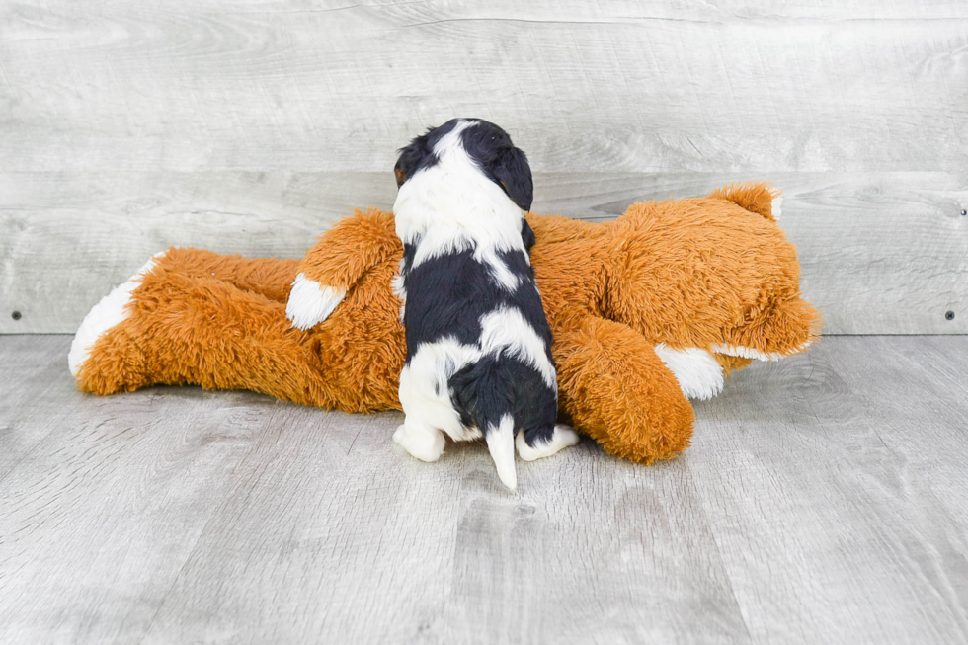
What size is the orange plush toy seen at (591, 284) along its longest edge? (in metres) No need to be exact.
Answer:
0.67 metres
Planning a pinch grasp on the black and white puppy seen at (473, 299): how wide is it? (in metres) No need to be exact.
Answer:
0.11 metres
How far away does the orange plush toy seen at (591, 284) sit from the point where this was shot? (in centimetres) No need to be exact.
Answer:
112 centimetres
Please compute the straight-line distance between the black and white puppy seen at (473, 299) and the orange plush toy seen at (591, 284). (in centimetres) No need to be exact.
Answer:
16 centimetres
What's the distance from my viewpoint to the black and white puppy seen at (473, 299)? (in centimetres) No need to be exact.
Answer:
101 centimetres
